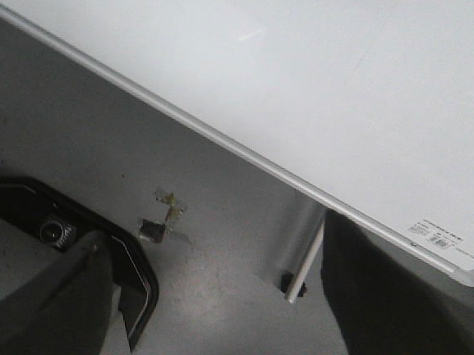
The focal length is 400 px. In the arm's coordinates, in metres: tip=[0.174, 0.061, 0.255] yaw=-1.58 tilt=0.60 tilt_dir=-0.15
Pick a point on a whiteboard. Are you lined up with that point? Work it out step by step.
Whiteboard: pixel (330, 71)
Spot straight below the gripper: (185, 246)
Error right in the picture ≈ 0.117 m
Error up in the picture ≈ 0.147 m
Picture right, in the arm's axes = (cos(yaw), sin(yaw)) = (cos(-1.58), sin(-1.58)) = (-0.009, -1.000)
Picture up, in the arm's axes = (-sin(yaw), cos(yaw)) = (1.000, -0.009)
Move = error right × picture right + error up × picture up = 0.117 × (-0.009, -1.000) + 0.147 × (1.000, -0.009) = (0.146, -0.118) m
Target = tip + move = (0.174, 0.061) + (0.146, -0.118) = (0.320, -0.057) m
Distance to move = √(0.146² + (-0.118)²) = 0.188 m
Lined up (within 0.02 m)? 0.188 ≥ 0.02, so no
